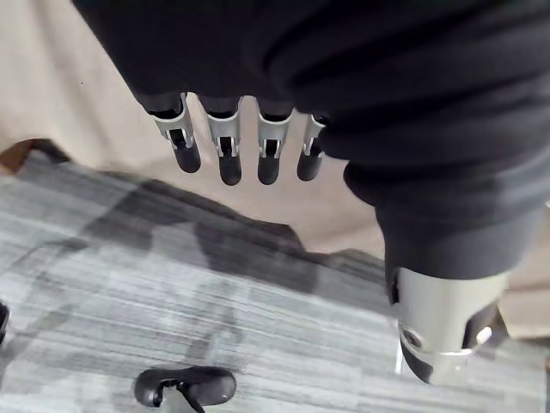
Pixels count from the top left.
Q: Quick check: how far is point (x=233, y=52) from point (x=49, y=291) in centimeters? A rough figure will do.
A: 63
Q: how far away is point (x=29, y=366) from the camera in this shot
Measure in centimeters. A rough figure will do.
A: 46
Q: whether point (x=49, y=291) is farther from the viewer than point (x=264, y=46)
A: Yes.
